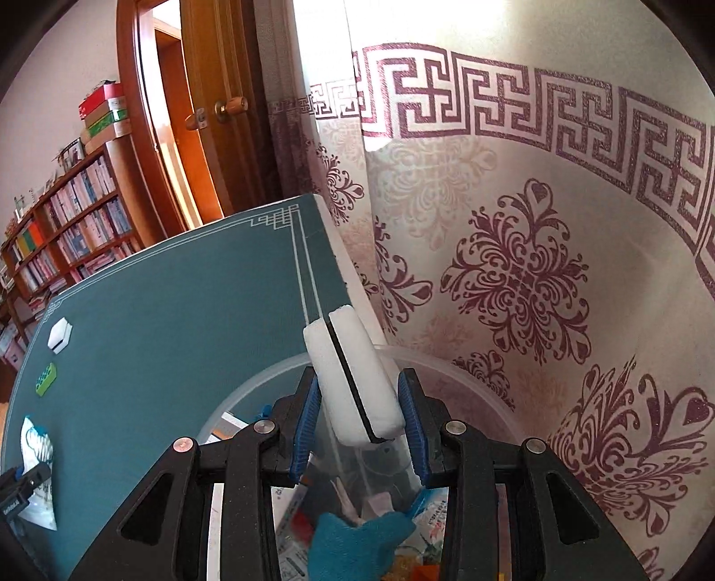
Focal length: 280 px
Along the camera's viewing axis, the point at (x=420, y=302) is 17.8 centimeters out.
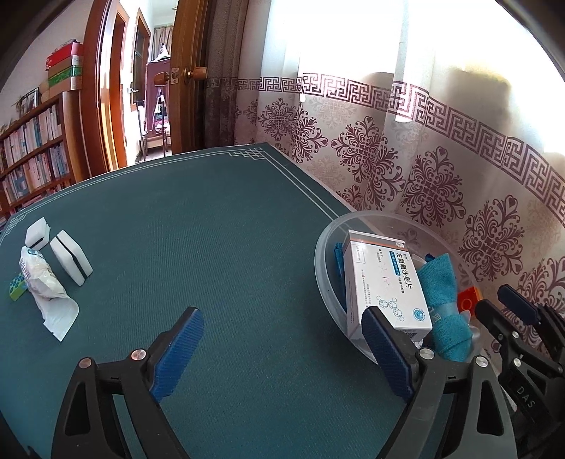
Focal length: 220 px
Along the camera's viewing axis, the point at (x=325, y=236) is 22.5 centimeters out.
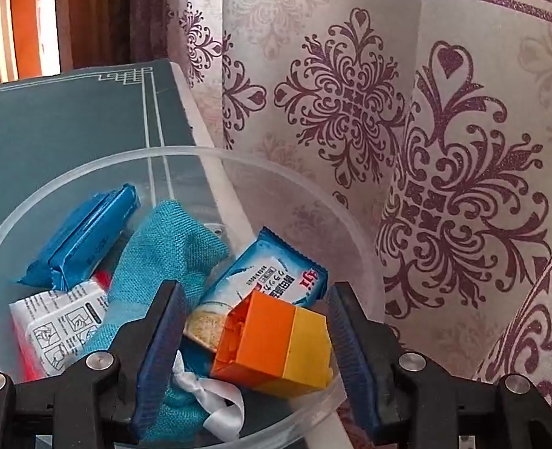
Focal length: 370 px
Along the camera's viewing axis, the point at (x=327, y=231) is 23.8 centimeters out.
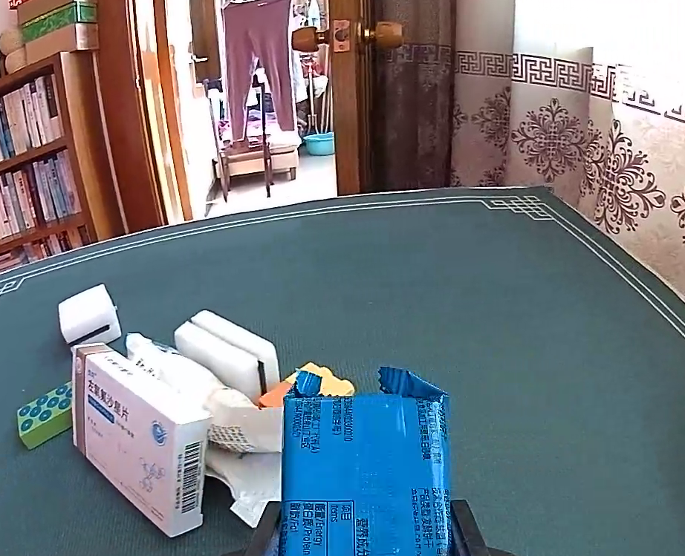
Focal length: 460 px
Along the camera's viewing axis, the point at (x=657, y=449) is 21.2 centimeters out.
